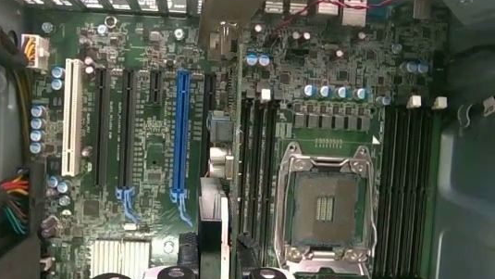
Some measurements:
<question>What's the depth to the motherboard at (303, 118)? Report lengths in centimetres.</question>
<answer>27.8 cm</answer>
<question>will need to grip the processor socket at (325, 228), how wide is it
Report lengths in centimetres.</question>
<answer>7.8 cm</answer>
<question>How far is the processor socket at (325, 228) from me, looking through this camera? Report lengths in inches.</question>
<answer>11.3 in</answer>
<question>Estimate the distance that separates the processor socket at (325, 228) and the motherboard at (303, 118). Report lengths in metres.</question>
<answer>0.089 m</answer>
